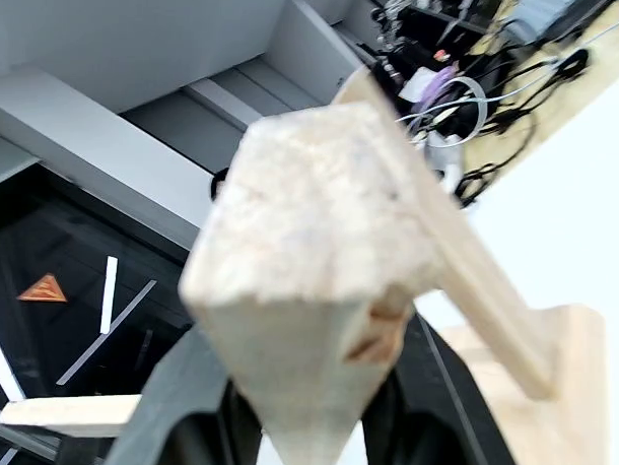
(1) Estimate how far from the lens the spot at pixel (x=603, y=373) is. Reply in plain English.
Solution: The spot at pixel (x=603, y=373) appears at a camera distance of 18.1 centimeters.
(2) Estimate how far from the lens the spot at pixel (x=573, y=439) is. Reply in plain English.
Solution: The spot at pixel (x=573, y=439) appears at a camera distance of 15.5 centimeters.
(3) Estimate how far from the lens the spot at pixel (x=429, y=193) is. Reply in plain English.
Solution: The spot at pixel (x=429, y=193) appears at a camera distance of 14.9 centimeters.
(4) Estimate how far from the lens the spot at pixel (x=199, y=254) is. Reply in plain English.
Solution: The spot at pixel (x=199, y=254) appears at a camera distance of 5.0 centimeters.
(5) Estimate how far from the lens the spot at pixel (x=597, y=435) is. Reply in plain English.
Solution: The spot at pixel (x=597, y=435) appears at a camera distance of 16.0 centimeters.
